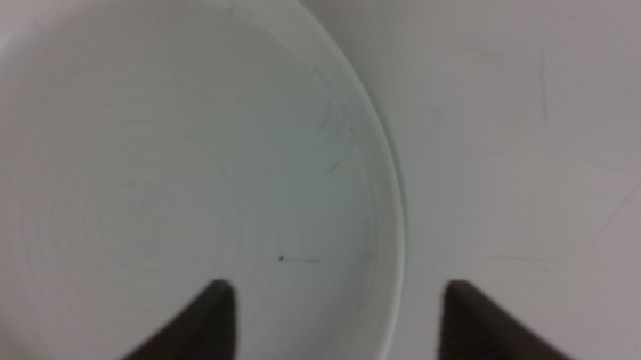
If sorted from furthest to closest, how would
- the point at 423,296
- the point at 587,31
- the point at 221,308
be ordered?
1. the point at 423,296
2. the point at 587,31
3. the point at 221,308

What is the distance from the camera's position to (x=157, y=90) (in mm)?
182

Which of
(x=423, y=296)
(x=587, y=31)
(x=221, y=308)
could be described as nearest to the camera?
(x=221, y=308)

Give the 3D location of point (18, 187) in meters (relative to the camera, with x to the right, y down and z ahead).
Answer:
(-0.114, 0.003, 0.194)

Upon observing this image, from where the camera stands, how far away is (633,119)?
0.507 ft

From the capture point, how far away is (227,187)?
0.595ft

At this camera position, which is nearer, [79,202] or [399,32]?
[399,32]

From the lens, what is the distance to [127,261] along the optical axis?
0.621 ft

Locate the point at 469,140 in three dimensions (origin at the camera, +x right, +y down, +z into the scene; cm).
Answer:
(4.8, -1.3, 16.8)

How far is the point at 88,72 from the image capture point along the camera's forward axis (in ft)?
0.61

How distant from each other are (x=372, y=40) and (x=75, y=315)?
14.9 centimetres

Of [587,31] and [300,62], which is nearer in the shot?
[587,31]

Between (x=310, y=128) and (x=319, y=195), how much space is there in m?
0.02

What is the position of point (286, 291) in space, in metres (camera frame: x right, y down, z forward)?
(-0.012, 0.039, 0.181)

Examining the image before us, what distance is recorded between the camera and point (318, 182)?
0.582ft

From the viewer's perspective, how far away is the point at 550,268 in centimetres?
16.6

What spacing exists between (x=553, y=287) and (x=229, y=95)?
0.407ft

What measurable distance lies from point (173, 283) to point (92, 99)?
0.240ft

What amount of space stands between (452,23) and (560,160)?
0.05m

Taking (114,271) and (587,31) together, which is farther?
(114,271)

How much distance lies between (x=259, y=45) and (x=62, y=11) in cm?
7.3

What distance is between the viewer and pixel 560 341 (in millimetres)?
167

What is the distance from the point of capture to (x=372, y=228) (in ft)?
0.58
